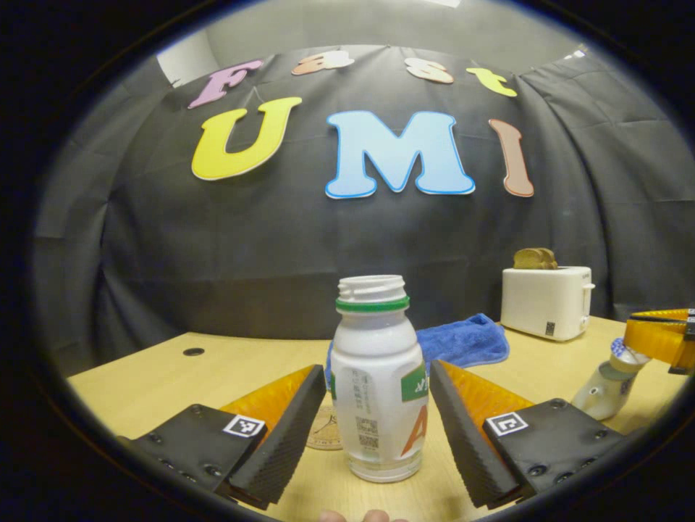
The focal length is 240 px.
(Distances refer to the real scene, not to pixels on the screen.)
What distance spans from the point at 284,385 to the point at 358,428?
52mm

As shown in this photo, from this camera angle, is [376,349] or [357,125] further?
[357,125]

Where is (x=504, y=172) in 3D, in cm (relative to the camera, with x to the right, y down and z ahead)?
(45.1, -30.2, 50.9)

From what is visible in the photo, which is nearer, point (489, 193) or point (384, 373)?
point (384, 373)

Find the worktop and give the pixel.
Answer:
[148, 378]

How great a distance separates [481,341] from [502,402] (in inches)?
13.53

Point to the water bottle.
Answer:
[378, 381]

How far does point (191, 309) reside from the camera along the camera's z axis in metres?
0.55

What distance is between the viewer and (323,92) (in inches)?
20.28

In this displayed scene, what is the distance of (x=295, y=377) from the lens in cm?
11.9

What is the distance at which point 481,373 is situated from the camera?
0.956ft

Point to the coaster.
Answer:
(326, 430)

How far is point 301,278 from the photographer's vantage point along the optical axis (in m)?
0.52

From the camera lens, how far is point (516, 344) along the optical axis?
0.36 m

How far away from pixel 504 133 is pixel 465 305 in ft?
2.14

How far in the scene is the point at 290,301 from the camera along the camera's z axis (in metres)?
0.53

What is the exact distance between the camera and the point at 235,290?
53.0 cm

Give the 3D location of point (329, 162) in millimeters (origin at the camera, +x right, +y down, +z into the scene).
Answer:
(-49, -267, 505)

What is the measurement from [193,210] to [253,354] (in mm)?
452

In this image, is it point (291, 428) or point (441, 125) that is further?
point (441, 125)
